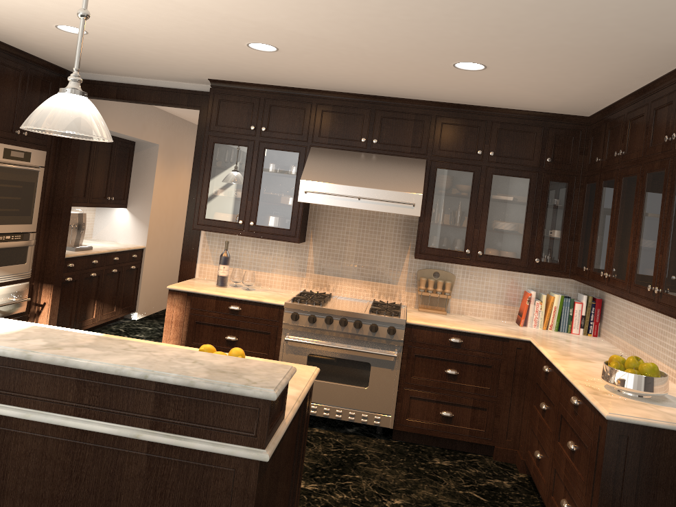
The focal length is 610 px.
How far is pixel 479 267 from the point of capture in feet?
16.6

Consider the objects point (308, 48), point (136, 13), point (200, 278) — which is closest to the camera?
point (136, 13)

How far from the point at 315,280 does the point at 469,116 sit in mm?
1862

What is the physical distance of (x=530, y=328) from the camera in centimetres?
483

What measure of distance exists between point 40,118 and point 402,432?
3.48m

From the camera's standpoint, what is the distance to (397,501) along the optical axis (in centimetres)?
369

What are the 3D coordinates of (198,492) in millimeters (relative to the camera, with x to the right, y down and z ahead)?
(-429, 733, 1941)

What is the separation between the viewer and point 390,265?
5128 millimetres

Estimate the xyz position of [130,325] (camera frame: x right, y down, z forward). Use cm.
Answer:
(-242, 83, 719)

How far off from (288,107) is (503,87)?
69.1 inches

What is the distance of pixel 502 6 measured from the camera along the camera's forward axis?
97.3 inches

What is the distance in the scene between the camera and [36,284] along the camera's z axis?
5.39 meters

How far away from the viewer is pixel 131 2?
9.96ft

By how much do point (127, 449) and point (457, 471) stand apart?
284cm

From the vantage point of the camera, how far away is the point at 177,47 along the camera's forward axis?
3.92 meters

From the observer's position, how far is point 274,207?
4916 millimetres

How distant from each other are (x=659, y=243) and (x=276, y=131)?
2.93 meters

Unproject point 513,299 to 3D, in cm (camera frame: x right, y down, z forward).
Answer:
(144, 37, 503)

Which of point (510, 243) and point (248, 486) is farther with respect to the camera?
point (510, 243)

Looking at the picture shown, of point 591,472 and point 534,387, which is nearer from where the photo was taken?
point 591,472

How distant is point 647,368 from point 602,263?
112 centimetres

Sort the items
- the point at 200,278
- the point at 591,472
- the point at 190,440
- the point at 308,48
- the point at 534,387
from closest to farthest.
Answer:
the point at 190,440 → the point at 591,472 → the point at 308,48 → the point at 534,387 → the point at 200,278

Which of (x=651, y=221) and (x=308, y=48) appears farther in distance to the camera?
(x=308, y=48)
